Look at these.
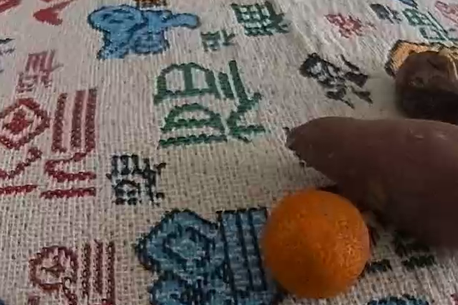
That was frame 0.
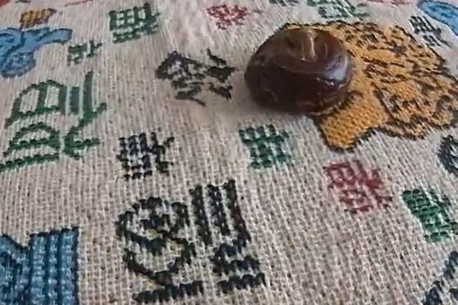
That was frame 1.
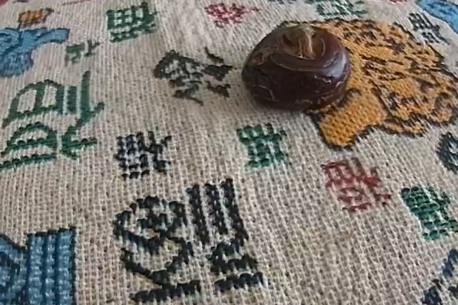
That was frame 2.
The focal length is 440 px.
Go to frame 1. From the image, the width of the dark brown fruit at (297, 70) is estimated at 39mm.
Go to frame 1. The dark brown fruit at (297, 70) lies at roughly 153mm from the camera.
